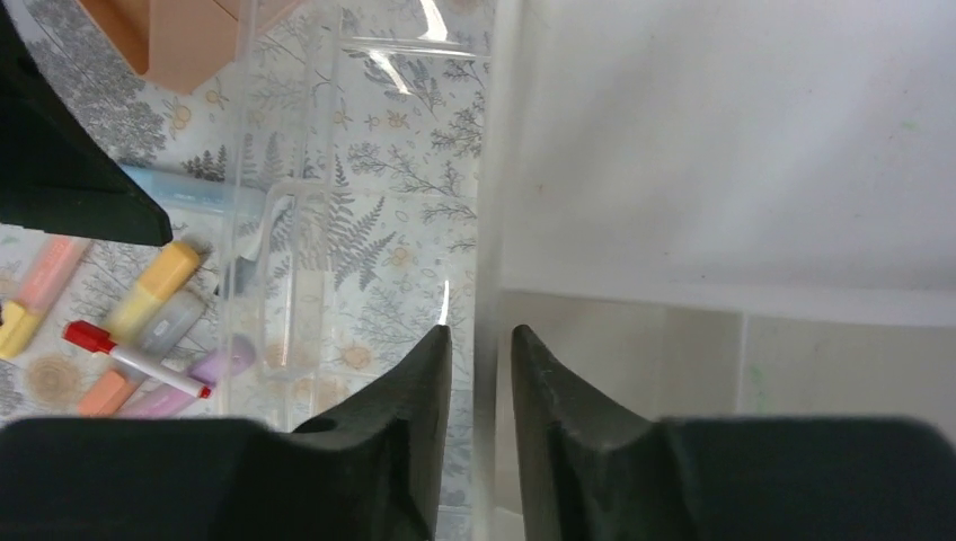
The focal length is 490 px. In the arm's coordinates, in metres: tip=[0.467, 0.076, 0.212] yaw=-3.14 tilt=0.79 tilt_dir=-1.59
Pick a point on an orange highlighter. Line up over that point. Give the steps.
Orange highlighter: at (28, 307)
Where the gripper would land: (479, 277)
Error right in the image ≈ -0.318 m
Error up in the image ≈ -0.016 m
Image right, in the arm's axes = (cos(yaw), sin(yaw)) = (cos(-3.14), sin(-3.14)) = (-1.000, -0.002)
Image up, in the arm's axes = (-sin(yaw), cos(yaw)) = (0.002, -1.000)
Move = error right × image right + error up × image up = -0.318 × (-1.000, -0.002) + (-0.016) × (0.002, -1.000) = (0.318, 0.017) m
Target = tip + move = (0.467, 0.076) + (0.318, 0.017) = (0.785, 0.093) m
Length of the move = √(0.318² + 0.017²) = 0.318 m
Lined up to begin with (within 0.02 m)? 0.318 ≥ 0.02, so no
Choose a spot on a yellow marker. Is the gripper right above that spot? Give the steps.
Yellow marker: at (164, 276)
Where the gripper would land: (479, 277)
Error right in the image ≈ -0.220 m
Error up in the image ≈ 0.004 m
Image right, in the arm's axes = (cos(yaw), sin(yaw)) = (cos(-3.14), sin(-3.14)) = (-1.000, -0.002)
Image up, in the arm's axes = (-sin(yaw), cos(yaw)) = (0.002, -1.000)
Move = error right × image right + error up × image up = -0.220 × (-1.000, -0.002) + 0.004 × (0.002, -1.000) = (0.220, -0.004) m
Target = tip + move = (0.467, 0.076) + (0.220, -0.004) = (0.687, 0.072) m
Length of the move = √(0.220² + (-0.004)²) = 0.220 m
Lined up (within 0.02 m)? 0.220 ≥ 0.02, so no
